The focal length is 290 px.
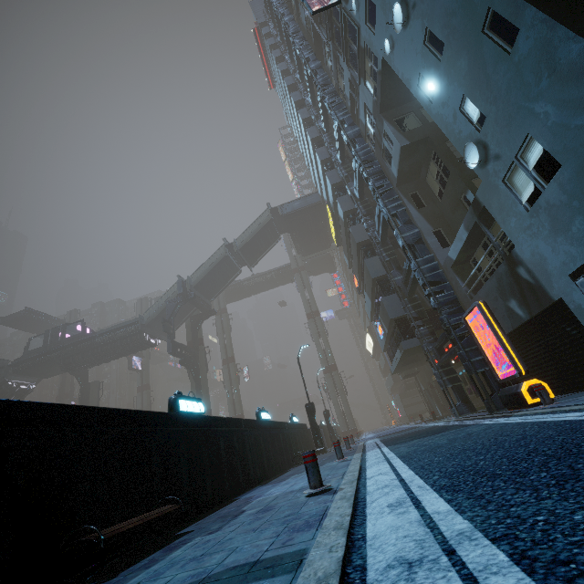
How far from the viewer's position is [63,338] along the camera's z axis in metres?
35.8

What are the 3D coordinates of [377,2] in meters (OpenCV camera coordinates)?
(3.81, -12.95, 13.05)

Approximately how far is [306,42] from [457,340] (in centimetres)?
2461

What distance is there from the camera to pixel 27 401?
3602 mm

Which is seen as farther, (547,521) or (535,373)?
(535,373)

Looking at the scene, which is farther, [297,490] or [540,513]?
[297,490]

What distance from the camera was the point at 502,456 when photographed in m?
3.54

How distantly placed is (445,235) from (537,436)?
14029 mm

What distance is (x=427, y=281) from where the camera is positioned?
12.5 m

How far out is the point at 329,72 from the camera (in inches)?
951

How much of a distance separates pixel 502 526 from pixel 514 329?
12047 mm

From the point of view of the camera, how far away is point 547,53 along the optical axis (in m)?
6.58

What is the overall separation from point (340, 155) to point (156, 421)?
845 inches

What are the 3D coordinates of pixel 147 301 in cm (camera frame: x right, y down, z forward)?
(-2806, 186, 5666)

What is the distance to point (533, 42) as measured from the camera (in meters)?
6.80

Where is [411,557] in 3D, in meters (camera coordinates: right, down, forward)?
(0.68, 1.52, 1.67)

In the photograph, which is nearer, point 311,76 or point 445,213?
point 445,213

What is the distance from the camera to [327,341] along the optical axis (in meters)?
45.2

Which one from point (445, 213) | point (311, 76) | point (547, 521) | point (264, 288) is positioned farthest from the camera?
point (264, 288)

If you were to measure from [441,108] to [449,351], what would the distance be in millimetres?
9933

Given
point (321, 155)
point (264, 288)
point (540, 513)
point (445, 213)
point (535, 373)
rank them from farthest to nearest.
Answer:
point (264, 288), point (321, 155), point (445, 213), point (535, 373), point (540, 513)

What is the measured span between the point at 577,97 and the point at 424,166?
11.2m

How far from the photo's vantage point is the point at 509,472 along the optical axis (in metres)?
2.80
